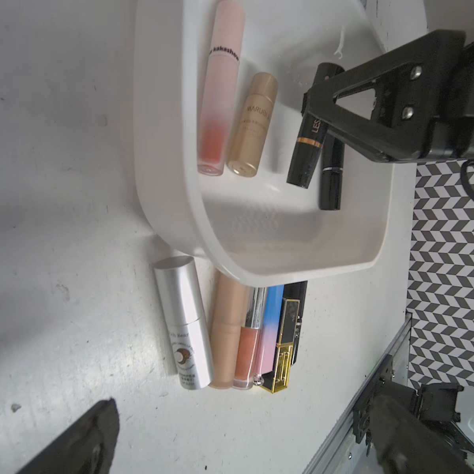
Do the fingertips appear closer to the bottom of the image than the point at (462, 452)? no
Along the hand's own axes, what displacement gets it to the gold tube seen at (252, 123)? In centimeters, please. right 1.5, up 8.1, forward 14.4
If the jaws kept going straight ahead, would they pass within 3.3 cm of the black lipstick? no
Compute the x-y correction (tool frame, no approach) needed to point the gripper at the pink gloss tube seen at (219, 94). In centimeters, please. left 0.8, up 9.7
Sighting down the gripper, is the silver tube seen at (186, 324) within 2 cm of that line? no
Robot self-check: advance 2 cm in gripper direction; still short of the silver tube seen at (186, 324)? yes
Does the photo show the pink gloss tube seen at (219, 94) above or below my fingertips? above
